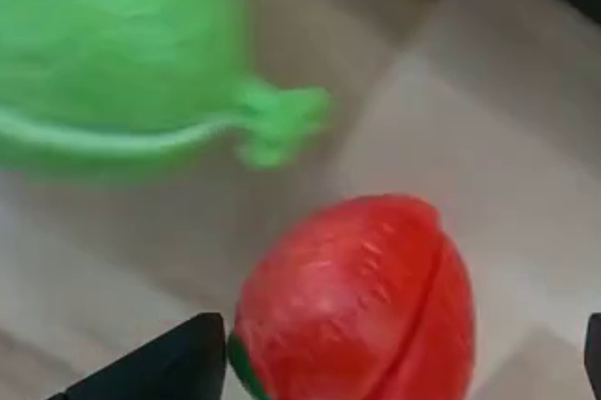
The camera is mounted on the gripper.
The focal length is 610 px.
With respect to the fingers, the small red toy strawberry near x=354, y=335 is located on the left.
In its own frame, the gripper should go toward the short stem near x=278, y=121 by 3 cm left and 4 cm up.
